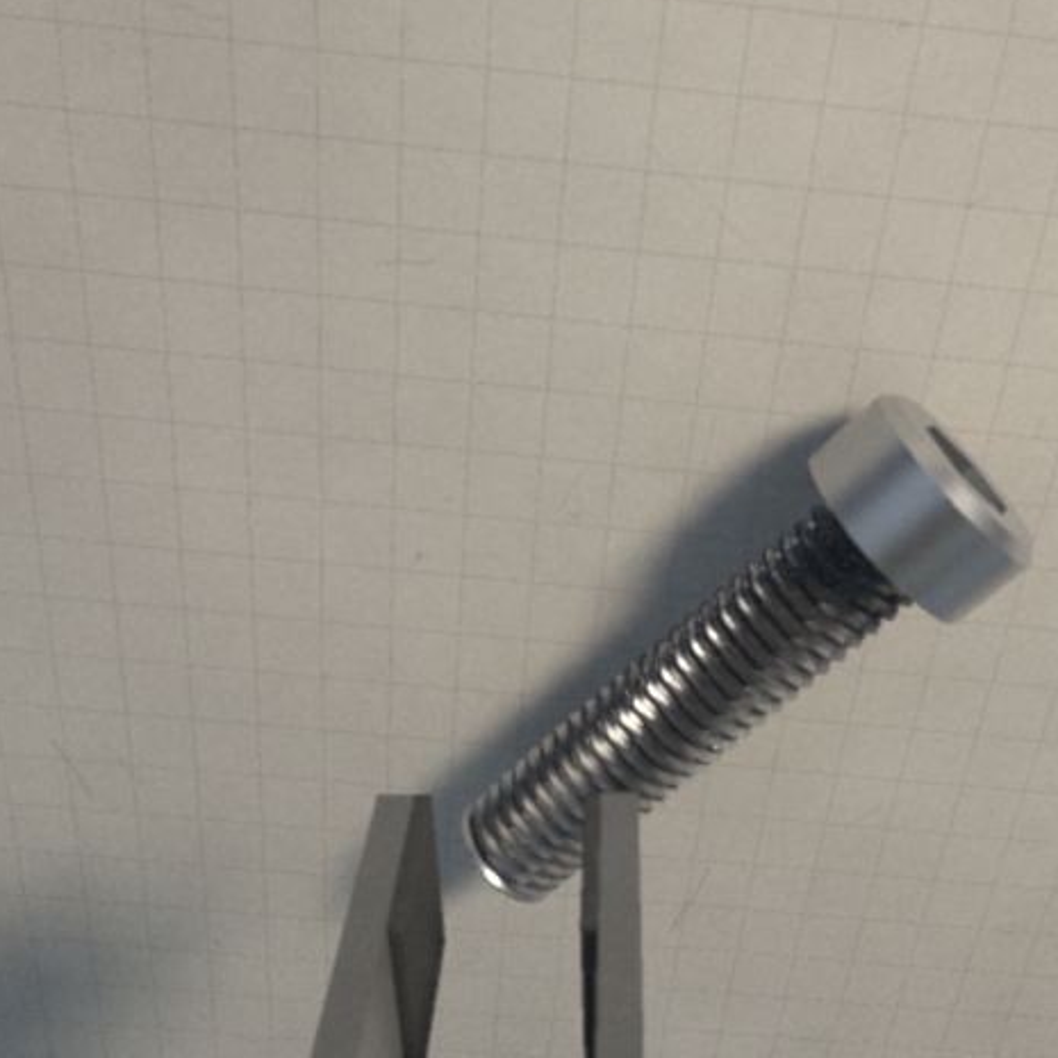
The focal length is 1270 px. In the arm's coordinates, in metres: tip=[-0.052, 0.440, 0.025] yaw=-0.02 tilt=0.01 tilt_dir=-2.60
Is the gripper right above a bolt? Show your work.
Bolt: at (763, 635)
Spot straight below the gripper: (548, 566)
Gap right in the picture: about 0.025 m
Gap up in the picture: about 0.002 m
Picture right, in the arm's axes = (cos(yaw), sin(yaw)) = (cos(-0.02), sin(-0.02)) = (1.000, -0.020)
Picture up, in the arm's axes = (-sin(yaw), cos(yaw)) = (0.020, 1.000)
Move = gap right * picture right + gap up * picture up = 0.025 * (1.000, -0.020) + 0.002 * (0.020, 1.000) = (0.025, 0.002) m
Goal = tip + move = (-0.052, 0.440) + (0.025, 0.002) = (-0.027, 0.442) m
Distance to move = sqrt(0.025^2 + 0.002^2) = 0.025 m
Lined up (within 0.02 m)? 0.025 >= 0.02, so no
